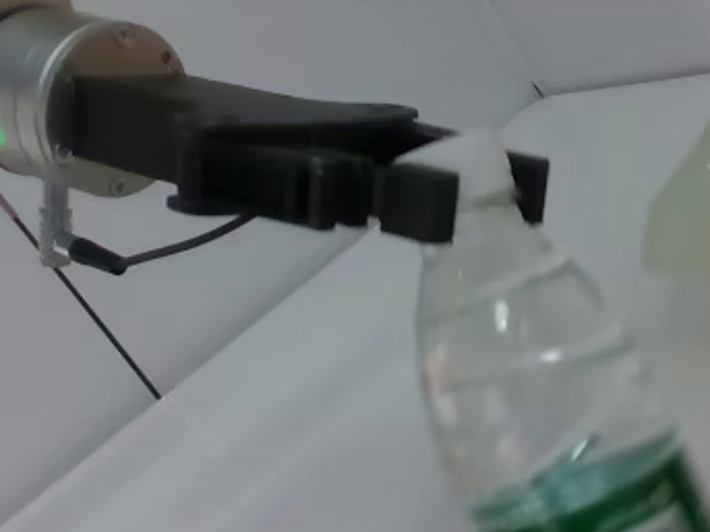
From the lens, pixel (x=431, y=56) is about 1.021 m away.
The z-distance from the camera to pixel (x=667, y=3) is 0.833 m.
From the lens, pixel (x=224, y=315) is about 0.977 m away.
From the viewpoint of this photo, pixel (x=607, y=276) is 0.657 m away.
The depth at pixel (x=549, y=98) is 1.039 m.
